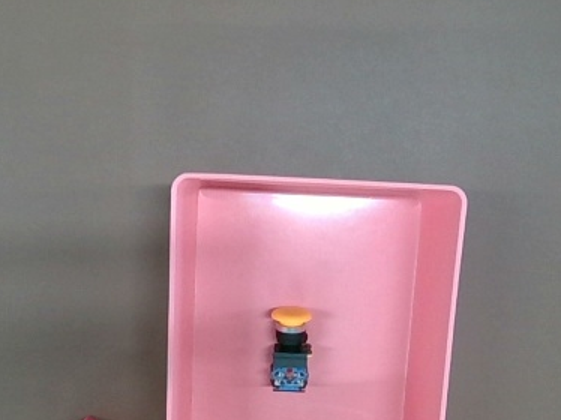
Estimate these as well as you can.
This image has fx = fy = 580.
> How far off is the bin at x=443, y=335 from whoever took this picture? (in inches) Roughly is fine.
19 inches
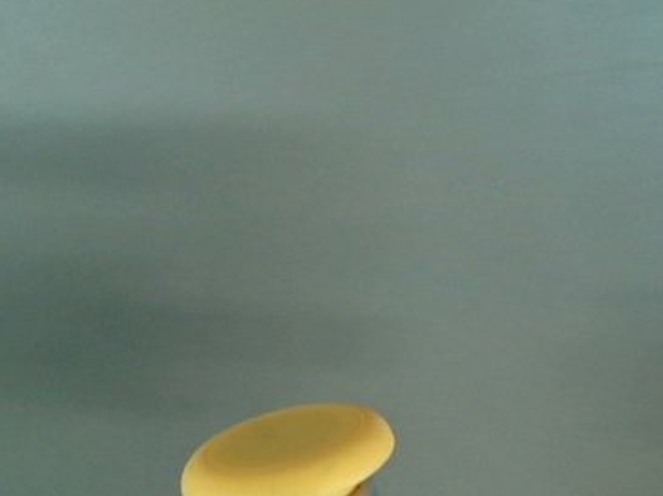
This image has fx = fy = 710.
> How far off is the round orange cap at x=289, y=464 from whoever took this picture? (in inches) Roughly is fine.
5 inches
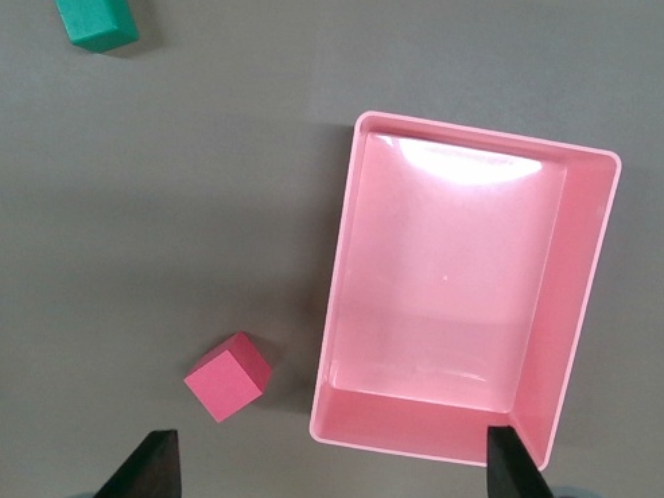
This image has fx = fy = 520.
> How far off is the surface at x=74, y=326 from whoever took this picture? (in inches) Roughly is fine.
24 inches
